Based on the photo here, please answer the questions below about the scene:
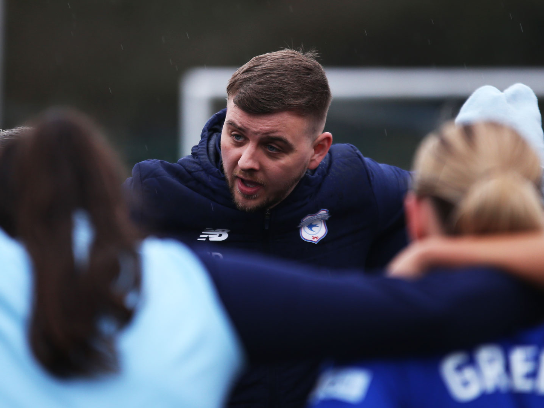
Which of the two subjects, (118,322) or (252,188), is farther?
(252,188)

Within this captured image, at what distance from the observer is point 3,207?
2640 mm

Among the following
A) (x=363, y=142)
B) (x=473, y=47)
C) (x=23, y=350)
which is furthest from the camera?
(x=473, y=47)

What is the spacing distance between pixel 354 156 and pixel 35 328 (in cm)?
346

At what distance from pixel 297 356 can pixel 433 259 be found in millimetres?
332

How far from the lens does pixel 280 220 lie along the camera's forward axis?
5282 mm

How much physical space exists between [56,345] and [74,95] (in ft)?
124

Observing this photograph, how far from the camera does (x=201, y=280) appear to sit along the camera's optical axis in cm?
257

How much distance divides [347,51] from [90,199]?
1439 inches

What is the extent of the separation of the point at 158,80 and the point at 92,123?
3683 centimetres

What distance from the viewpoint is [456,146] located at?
294cm

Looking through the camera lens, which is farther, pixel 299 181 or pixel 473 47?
pixel 473 47

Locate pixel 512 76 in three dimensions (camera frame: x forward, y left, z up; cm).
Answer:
(2233, -382, 202)

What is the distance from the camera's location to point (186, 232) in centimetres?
528

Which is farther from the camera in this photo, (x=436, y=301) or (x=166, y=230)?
(x=166, y=230)

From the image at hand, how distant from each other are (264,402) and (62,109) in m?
2.32

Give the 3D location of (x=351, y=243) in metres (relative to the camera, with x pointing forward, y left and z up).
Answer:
(5.33, -0.30, -0.15)

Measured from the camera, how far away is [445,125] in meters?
3.15

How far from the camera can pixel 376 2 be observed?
1528 inches

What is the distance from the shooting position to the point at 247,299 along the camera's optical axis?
257 cm

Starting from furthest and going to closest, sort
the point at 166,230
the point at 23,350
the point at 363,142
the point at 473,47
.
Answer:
1. the point at 473,47
2. the point at 363,142
3. the point at 166,230
4. the point at 23,350

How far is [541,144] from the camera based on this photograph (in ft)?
14.4

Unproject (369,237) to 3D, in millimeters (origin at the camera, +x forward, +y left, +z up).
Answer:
(5349, -371, -126)
